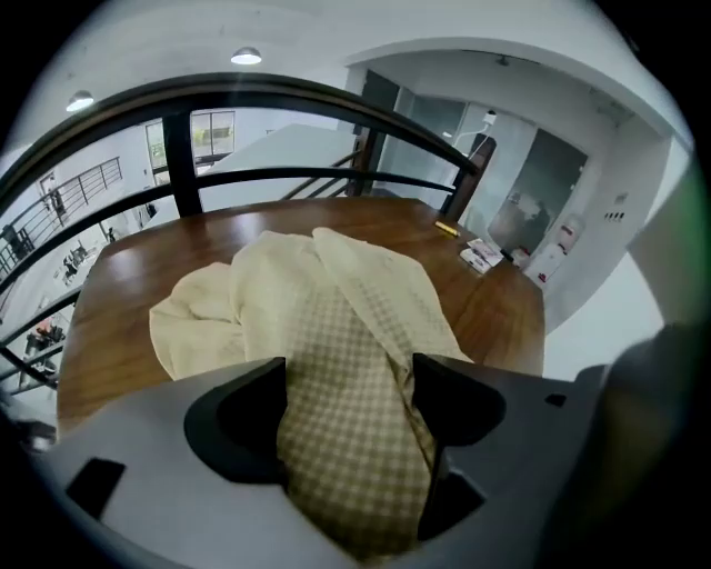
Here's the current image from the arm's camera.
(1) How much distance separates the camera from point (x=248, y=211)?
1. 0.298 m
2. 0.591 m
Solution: 1
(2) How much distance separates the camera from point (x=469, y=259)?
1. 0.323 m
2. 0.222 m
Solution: 1
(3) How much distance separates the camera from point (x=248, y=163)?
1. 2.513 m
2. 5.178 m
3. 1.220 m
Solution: 3
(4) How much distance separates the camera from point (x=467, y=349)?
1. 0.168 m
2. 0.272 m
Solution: 1
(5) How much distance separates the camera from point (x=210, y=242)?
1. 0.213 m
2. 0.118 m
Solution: 1
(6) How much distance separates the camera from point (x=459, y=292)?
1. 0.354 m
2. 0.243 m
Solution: 2
